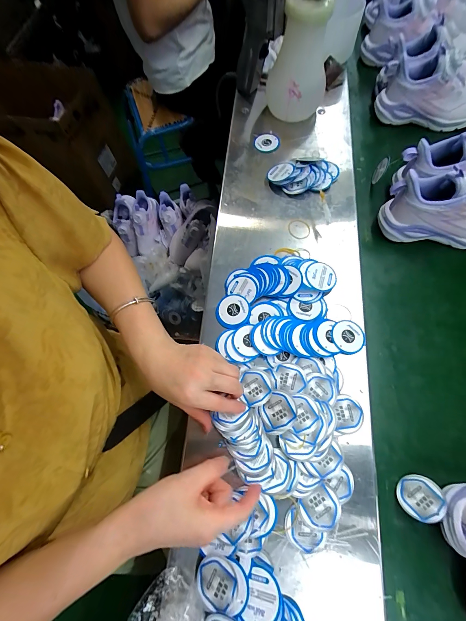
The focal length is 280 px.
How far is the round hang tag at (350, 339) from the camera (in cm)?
39.5
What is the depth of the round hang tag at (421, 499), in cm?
33.6
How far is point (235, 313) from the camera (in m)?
0.414
